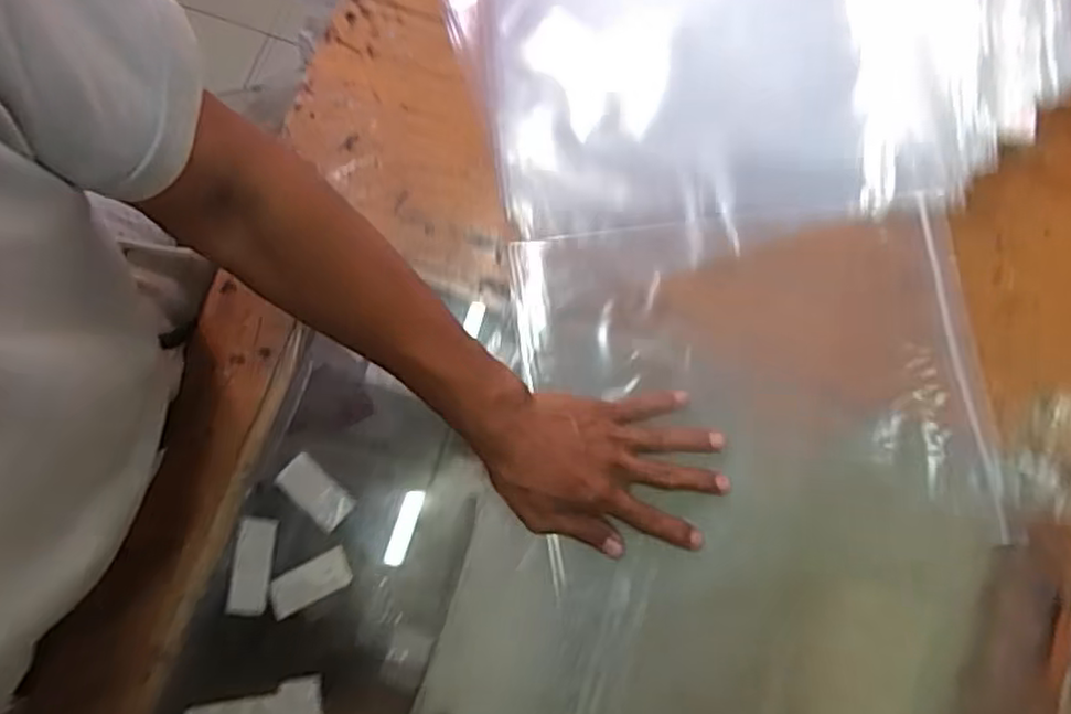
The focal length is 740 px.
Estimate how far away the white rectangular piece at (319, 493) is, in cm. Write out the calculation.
Edges: (286, 464), (343, 522)
True size ≈ 6.0 cm
Apparent size = √((343 - 286)² + (522 - 464)²) = 81 px
Depth = focal length × true size / apparent size = 740 × 6.0 / 81 = 54.8 cm
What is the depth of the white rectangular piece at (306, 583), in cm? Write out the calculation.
Edges: (270, 605), (348, 563)
True size ≈ 6.5 cm
Apparent size = √((348 - 270)² + (605 - 563)²) = 89 px
Depth = focal length × true size / apparent size = 740 × 6.5 / 89 = 54.0 cm
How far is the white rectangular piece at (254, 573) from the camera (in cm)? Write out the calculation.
Edges: (257, 517), (245, 617)
True size ≈ 7.3 cm
Apparent size = √((257 - 245)² + (617 - 517)²) = 101 px
Depth = focal length × true size / apparent size = 740 × 7.3 / 101 = 53.5 cm
